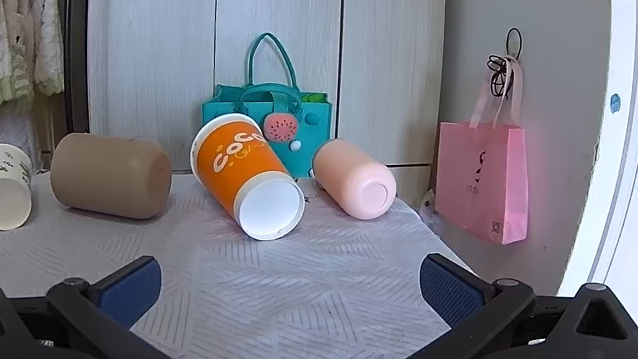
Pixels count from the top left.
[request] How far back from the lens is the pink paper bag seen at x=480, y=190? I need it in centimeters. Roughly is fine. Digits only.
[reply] 88
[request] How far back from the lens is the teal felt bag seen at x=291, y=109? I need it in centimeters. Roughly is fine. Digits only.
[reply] 91
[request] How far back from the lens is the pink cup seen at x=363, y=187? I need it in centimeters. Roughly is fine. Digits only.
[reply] 37
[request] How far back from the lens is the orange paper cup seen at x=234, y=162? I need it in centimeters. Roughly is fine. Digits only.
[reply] 35
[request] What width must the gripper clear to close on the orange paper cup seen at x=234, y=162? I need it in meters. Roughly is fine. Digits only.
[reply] 0.07
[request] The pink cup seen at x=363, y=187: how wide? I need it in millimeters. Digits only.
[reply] 54
